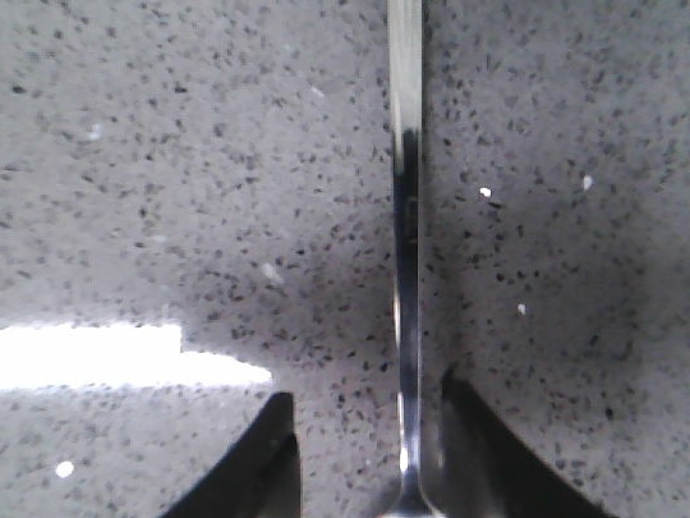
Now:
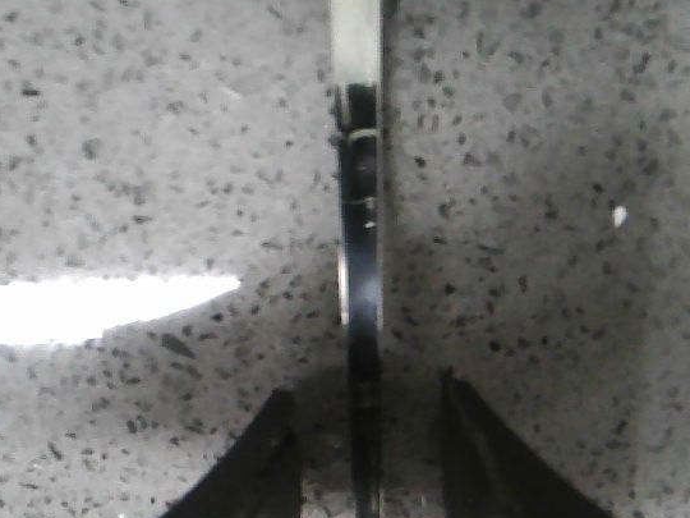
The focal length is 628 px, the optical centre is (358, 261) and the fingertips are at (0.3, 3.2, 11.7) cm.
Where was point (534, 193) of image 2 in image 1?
[527, 166]
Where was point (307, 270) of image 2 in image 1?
[366, 218]
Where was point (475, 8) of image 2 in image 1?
[485, 38]
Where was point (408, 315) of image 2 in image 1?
[437, 253]
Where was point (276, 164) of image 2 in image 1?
[346, 142]
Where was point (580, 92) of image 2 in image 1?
[557, 96]
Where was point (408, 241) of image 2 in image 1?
[438, 198]
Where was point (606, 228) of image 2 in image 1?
[578, 191]
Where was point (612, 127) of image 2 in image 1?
[580, 120]
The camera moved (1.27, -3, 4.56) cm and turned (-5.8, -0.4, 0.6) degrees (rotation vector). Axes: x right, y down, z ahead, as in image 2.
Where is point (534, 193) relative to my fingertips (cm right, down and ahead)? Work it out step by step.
In image 1: (527, 166)
Lens distortion: small
With the camera's turn undone = (527, 166) rotated by (5.8, 0.4, -0.6) degrees = (534, 98)
Shift in y = 98 − 193 = -95 px
Pixels from centre = 98 − 261 = -163 px
Depth = (focal length × move down − pixels from centre × move ahead) ÷ shift = (628 × (-3) − (-163) × 4.56) ÷ (-95) = (-1884 − (-743.28)) ÷ (-95) = -1140.72 ÷ (-95) = 12.0 cm
Right of the camera = (x − centre x) × depth ÷ focal length = (534 − 358) × 12.0 ÷ 628 = 3.4 cm
Down from the camera = (y − centre y) × depth ÷ focal length = (193 − 261) × 12.0 ÷ 628 = -1.3 cm
Offset = (right, down, depth) − fingertips = (3.4, -1.3, 12.0) − (0.3, 3.2, 11.7) = (3.1, -4.5, 0.3) cm
Would the fingertips close on that exact spot? no
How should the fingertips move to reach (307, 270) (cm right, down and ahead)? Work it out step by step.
In image 1: (366, 218)
Lens distortion: small
With the camera's turn undone = (366, 218) rotated by (5.8, 0.4, -0.6) degrees = (370, 153)
Shift in y = 153 − 270 = -117 px
Pixels from centre = 153 − 261 = -108 px
Depth = (focal length × move down − pixels from centre × move ahead) ÷ shift = (628 × (-3) − (-108) × 4.56) ÷ (-117) = (-1884 − (-492.48)) ÷ (-117) = -1391.52 ÷ (-117) = 11.9 cm
Right of the camera = (x − centre x) × depth ÷ focal length = (307 − 358) × 11.9 ÷ 628 = -1.0 cm
Down from the camera = (y − centre y) × depth ÷ focal length = (270 − 261) × 11.9 ÷ 628 = 0.2 cm
Offset = (right, down, depth) − fingertips = (-1.0, 0.2, 11.9) − (0.3, 3.2, 11.7) = (-1.3, -3.0, 0.2) cm
Would the fingertips close on that exact spot? no
